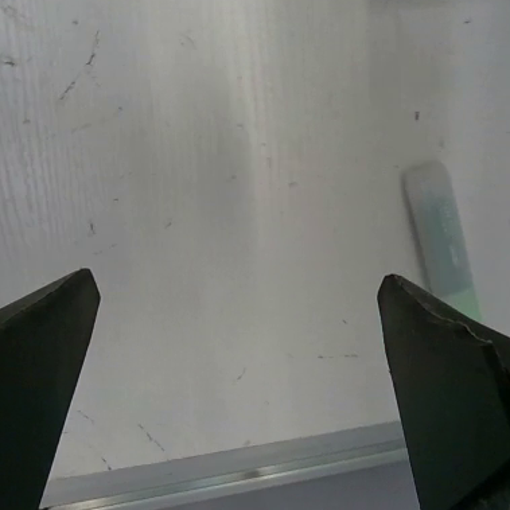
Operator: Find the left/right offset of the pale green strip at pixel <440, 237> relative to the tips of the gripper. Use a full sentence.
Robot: I need to move sideways to line up with the pale green strip at pixel <440, 237>, and the move is 10.7 cm to the right.
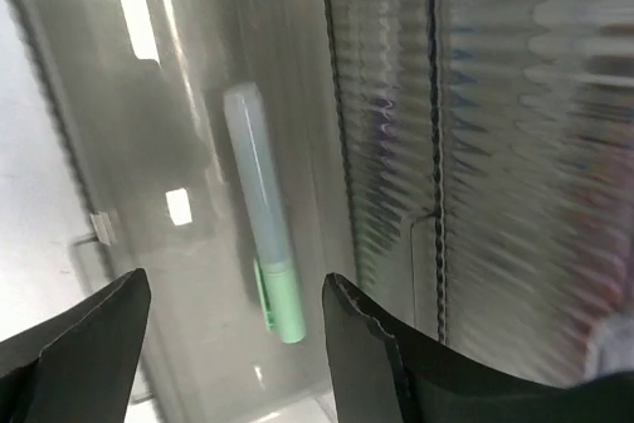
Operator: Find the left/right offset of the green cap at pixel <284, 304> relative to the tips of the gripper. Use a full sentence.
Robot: I need to move sideways to line up with the green cap at pixel <284, 304>, and the move is 2.0 cm to the right.
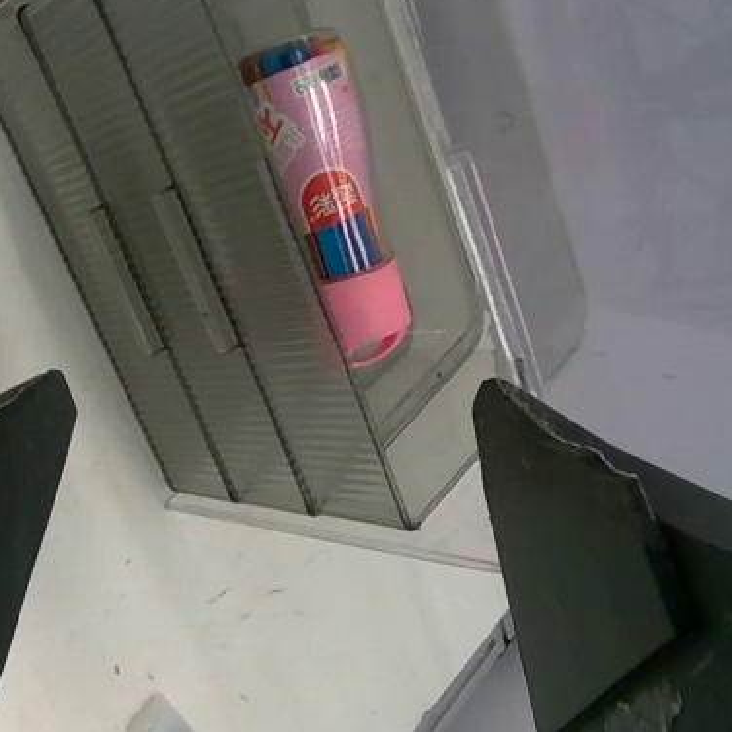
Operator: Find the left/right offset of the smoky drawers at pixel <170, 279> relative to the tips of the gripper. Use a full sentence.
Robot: I need to move sideways to line up with the smoky drawers at pixel <170, 279>, and the move is 5.2 cm to the left.
